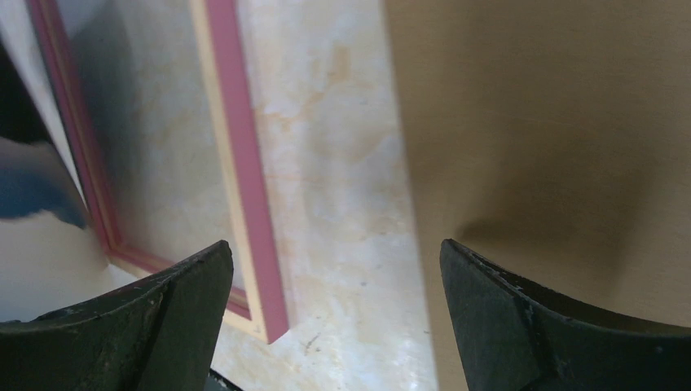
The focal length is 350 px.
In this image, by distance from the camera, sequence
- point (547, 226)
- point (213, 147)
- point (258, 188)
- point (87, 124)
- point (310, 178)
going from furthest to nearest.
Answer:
point (87, 124) > point (213, 147) > point (258, 188) > point (310, 178) > point (547, 226)

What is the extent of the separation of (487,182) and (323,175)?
9.1 centimetres

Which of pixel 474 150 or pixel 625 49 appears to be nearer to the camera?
pixel 625 49

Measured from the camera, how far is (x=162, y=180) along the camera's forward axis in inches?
12.95

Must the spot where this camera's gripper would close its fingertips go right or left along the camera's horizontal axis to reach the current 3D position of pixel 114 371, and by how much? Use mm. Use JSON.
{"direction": "left", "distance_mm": 43}

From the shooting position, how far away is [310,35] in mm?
180

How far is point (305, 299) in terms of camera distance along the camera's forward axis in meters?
0.24

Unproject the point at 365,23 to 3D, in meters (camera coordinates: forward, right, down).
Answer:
(0.159, 0.009, -0.079)

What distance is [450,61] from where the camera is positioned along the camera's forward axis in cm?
14.0

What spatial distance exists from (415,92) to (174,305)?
0.399 ft

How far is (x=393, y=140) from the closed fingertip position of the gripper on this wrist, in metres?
0.06

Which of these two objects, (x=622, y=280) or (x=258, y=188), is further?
(x=258, y=188)

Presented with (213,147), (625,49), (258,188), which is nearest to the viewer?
(625,49)

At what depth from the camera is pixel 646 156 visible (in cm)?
11.0

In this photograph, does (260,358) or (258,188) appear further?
(260,358)

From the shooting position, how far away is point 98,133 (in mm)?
403

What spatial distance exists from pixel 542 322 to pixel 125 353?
0.290 ft

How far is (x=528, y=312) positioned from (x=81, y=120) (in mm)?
486

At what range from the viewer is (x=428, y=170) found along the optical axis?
0.521 feet

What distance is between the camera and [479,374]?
0.349ft

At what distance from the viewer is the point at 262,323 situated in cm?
24.5

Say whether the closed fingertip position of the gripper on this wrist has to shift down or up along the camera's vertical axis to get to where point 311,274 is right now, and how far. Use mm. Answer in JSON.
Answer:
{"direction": "down", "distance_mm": 29}

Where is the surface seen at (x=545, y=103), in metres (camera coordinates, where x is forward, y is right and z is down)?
(0.123, 0.070, -0.033)

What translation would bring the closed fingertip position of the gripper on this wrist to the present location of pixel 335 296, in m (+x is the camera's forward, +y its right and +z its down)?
(0.072, -0.003, 0.042)

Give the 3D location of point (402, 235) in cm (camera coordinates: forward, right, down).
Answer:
(17.7, 2.9, 1.9)

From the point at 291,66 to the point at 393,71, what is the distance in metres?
0.07

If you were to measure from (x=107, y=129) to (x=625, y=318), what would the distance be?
1.502 feet
